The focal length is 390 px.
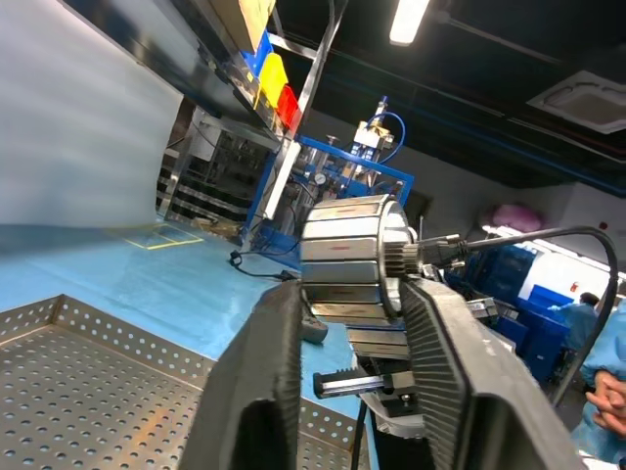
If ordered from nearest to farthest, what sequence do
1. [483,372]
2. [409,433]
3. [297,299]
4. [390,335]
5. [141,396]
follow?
[483,372] < [297,299] < [390,335] < [409,433] < [141,396]

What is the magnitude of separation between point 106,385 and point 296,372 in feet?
1.320

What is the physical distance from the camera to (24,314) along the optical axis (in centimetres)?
41.2

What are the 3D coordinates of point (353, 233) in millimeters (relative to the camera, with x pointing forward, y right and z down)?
(104, 10, -1)

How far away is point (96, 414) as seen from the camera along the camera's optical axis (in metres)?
0.347

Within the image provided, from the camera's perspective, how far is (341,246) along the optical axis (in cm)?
10.3

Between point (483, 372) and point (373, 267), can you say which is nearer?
point (483, 372)

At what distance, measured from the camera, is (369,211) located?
0.107m

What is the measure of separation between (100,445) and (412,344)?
33.4 centimetres

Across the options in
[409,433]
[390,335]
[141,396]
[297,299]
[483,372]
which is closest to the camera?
[483,372]

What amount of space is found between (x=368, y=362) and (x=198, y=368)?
339mm

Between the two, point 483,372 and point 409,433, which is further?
point 409,433

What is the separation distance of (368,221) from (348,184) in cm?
143.8

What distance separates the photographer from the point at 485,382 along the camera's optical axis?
61mm

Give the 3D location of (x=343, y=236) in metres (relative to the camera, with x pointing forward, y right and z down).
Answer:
(0.104, 0.008, 0.000)

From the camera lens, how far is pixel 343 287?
0.338 feet

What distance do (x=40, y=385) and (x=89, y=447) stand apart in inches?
3.53

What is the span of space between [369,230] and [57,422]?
0.353m

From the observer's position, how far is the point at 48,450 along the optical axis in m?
0.293

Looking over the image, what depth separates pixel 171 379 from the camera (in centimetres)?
44.8

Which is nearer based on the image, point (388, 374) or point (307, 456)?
point (388, 374)

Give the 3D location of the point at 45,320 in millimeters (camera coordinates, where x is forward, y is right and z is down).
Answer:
(447, -313, 96)

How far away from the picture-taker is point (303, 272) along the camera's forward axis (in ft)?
0.354
